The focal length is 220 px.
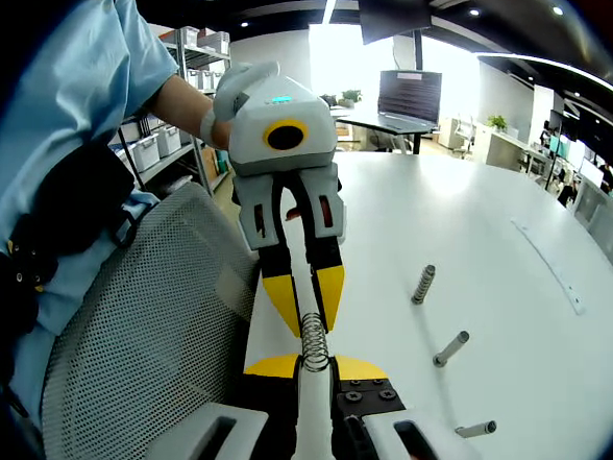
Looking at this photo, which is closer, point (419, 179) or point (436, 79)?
point (419, 179)

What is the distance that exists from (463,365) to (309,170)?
0.257 metres

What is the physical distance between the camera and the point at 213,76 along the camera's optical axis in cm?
223.6

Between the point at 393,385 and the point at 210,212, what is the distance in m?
0.299

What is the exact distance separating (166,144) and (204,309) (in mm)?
1878

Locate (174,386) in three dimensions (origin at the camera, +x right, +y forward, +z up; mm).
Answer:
(-130, 145, -147)

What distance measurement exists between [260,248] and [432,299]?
22.5 centimetres

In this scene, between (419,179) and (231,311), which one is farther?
(419,179)

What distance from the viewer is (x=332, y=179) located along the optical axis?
17.1 cm

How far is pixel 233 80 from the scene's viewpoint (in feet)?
0.382

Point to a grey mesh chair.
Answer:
(135,349)

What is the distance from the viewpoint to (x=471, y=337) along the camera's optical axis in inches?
7.33

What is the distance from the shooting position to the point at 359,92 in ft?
8.779

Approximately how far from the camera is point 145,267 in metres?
0.180

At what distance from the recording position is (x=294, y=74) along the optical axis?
10.517 ft

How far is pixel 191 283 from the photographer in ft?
0.758

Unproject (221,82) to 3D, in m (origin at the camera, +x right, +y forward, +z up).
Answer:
(-0.058, 0.120, 0.103)

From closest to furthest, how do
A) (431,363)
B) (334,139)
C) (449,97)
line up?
(334,139), (431,363), (449,97)
